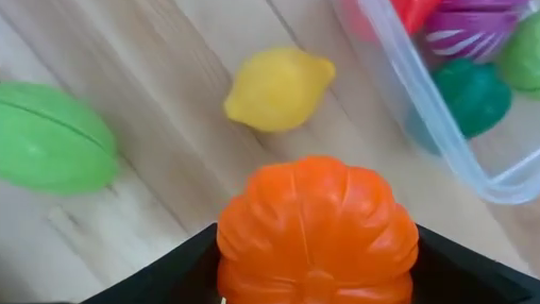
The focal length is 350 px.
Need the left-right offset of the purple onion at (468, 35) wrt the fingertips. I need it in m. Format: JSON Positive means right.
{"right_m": 0.093}
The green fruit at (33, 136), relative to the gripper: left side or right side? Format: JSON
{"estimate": "left"}
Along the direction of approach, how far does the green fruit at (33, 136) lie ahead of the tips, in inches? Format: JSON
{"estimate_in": 1.8}
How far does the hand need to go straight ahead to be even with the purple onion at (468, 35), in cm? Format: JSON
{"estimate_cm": 10.4}
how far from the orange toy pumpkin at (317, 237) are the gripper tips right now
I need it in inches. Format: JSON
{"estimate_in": 1.4}
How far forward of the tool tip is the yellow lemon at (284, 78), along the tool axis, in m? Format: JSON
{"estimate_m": 0.077}
